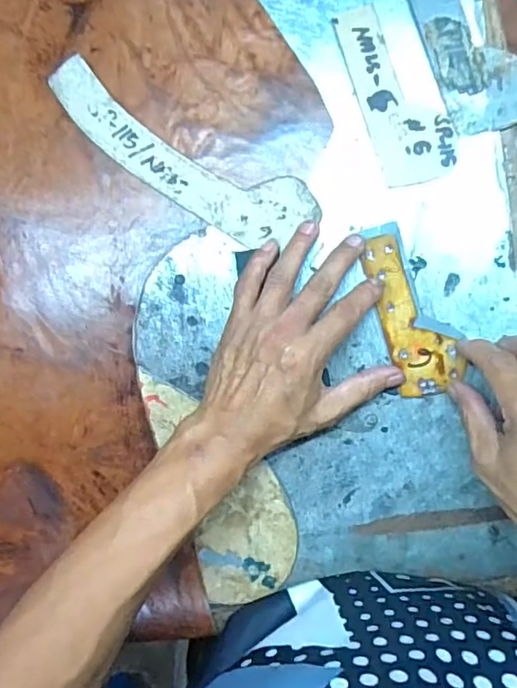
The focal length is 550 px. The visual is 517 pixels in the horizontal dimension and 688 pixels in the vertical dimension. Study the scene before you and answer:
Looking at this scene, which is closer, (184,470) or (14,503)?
(184,470)

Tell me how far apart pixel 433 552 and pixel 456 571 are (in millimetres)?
21

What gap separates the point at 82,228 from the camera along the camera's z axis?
401 mm

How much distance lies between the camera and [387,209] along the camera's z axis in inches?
15.36

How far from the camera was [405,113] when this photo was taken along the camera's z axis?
1.251 feet

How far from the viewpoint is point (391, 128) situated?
38.3cm

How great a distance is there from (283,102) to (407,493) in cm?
29.3

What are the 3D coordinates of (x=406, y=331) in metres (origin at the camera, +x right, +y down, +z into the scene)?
(0.106, -0.009, 0.393)

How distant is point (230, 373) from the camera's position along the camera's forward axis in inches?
14.72

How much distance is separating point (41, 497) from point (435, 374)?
1.019 ft

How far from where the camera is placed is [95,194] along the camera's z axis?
0.40 meters

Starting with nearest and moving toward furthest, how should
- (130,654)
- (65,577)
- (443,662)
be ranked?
1. (443,662)
2. (65,577)
3. (130,654)

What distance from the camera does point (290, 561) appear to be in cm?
41.2

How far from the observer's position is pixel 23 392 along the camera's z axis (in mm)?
413

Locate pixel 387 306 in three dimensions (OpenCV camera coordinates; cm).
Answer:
(9.3, -2.7, 39.4)

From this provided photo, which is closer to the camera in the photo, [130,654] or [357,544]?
[357,544]

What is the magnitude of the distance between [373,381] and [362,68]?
217mm

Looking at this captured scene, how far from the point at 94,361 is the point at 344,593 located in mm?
237

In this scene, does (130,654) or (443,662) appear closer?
(443,662)

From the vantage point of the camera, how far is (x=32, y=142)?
39.5 cm

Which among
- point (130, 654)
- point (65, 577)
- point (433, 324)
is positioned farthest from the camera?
point (130, 654)

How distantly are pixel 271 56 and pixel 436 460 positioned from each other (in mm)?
309

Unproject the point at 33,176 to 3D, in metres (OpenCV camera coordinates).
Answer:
(-0.163, -0.121, 0.397)
